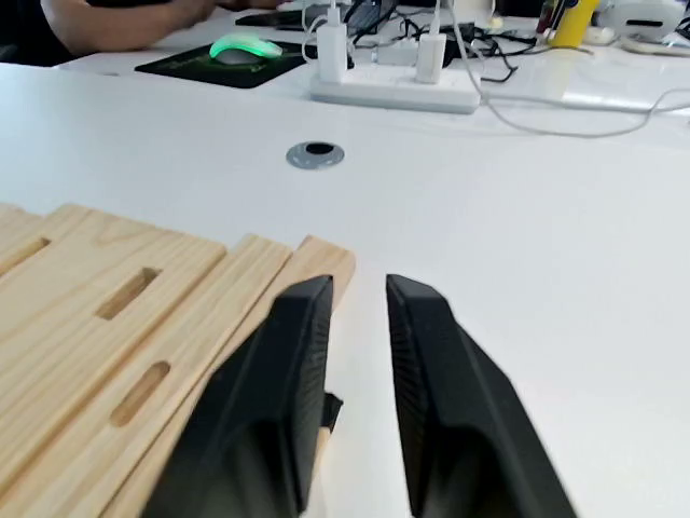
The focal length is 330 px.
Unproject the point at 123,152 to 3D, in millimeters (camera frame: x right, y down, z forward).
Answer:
(-234, -124, 336)

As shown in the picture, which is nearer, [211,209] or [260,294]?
[260,294]

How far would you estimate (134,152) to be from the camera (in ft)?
1.10

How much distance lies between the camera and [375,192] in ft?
0.94

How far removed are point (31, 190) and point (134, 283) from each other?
0.688 ft

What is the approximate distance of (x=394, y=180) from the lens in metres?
0.30

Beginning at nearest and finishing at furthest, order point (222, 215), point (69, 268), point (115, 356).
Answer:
point (115, 356)
point (69, 268)
point (222, 215)

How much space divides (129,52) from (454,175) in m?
0.69

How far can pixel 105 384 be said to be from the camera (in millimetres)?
142

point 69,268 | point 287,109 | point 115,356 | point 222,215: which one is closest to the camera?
point 115,356

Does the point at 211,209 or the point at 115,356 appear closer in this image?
the point at 115,356

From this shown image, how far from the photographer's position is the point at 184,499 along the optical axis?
0.04 meters

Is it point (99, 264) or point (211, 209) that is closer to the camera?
point (99, 264)

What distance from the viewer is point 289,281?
187 millimetres

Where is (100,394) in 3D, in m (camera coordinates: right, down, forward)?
(-0.106, 0.051, 0.138)

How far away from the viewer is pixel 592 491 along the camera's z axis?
132mm

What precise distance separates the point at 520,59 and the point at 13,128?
749 millimetres

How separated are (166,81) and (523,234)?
1.789 feet

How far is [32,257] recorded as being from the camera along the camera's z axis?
195mm

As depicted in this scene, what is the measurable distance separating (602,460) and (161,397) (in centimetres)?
19.0

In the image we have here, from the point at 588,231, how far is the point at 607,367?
0.390ft

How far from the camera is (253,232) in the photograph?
24.8 cm

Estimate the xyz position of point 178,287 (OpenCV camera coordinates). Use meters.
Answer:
(-0.094, 0.007, 0.178)
